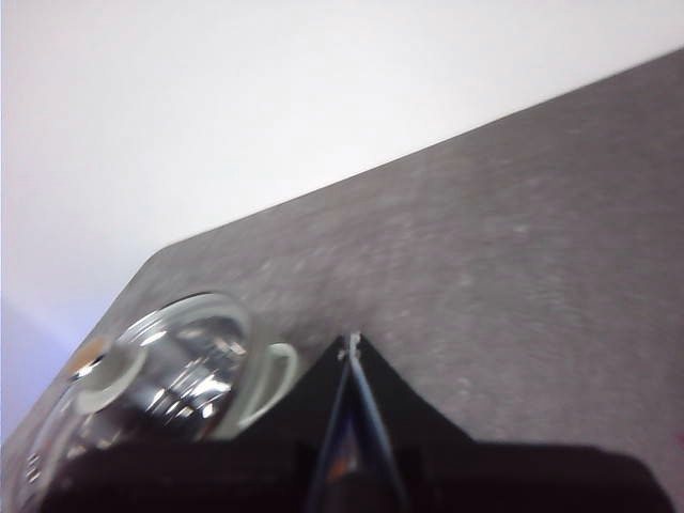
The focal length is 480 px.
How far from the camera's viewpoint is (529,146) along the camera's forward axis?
2.091 ft

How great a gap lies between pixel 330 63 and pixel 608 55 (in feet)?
1.283

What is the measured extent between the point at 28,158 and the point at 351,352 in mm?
1165

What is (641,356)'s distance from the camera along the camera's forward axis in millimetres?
358

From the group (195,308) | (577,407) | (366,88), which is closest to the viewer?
(577,407)

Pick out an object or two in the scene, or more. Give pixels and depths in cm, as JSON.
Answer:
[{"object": "lid", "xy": [161, 369], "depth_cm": 48.3}]

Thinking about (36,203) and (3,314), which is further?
(3,314)

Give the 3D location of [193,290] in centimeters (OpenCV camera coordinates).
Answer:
(-27.6, 6.2, 85.1)

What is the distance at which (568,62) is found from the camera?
0.669 meters

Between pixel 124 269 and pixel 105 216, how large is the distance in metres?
0.168

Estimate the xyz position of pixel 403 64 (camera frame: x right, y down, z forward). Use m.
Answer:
(0.079, -0.285, 0.724)

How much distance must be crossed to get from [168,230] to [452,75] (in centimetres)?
70.2

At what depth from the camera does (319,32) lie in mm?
723

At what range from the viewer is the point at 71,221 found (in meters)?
1.143

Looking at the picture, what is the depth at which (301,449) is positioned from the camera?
0.065m

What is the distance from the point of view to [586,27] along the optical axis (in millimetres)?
636

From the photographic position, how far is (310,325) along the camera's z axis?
60.1 centimetres

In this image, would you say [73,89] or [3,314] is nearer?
[73,89]
